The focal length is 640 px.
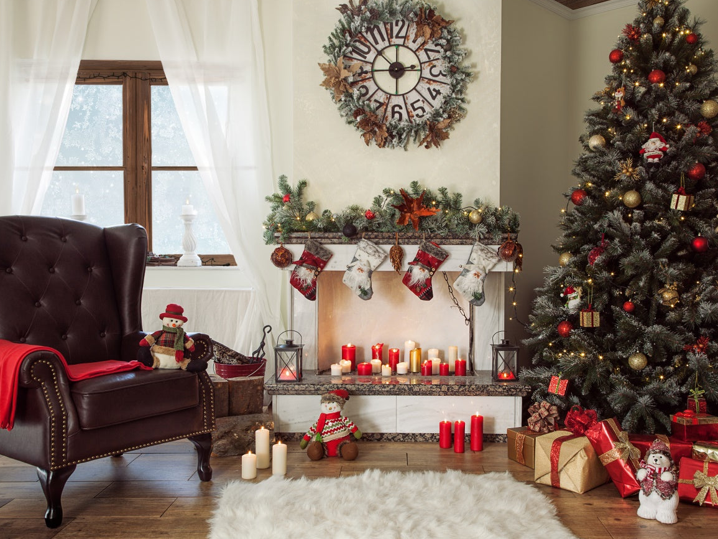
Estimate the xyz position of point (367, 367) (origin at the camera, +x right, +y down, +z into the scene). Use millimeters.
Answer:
(52, 571, 3748)

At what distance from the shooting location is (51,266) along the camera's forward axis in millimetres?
3071

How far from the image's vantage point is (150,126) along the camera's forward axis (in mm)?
4423

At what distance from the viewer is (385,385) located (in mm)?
3504

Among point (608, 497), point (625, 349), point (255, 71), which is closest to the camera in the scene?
point (608, 497)

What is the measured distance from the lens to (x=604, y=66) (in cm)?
456

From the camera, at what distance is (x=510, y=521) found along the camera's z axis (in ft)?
7.80

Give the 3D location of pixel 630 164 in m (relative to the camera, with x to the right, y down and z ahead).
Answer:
(1.41, -0.55, 3.29)

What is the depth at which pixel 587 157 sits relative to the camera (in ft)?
11.4

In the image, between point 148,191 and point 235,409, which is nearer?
point 235,409

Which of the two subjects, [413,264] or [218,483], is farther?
[413,264]

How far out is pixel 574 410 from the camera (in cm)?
314

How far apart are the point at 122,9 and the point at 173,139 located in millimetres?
867

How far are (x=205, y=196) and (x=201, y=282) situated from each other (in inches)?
23.0

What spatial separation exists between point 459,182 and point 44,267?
7.19 feet

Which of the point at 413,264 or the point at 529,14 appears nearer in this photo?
the point at 413,264

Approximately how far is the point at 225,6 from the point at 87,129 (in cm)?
124

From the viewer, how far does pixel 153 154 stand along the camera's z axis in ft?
14.5

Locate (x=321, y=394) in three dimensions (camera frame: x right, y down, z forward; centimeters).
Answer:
(-20, 68, 351)

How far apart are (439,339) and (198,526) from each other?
197 cm

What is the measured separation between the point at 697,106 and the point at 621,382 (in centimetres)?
144

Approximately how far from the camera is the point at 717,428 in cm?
291

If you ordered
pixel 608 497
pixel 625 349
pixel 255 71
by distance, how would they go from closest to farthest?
pixel 608 497 < pixel 625 349 < pixel 255 71
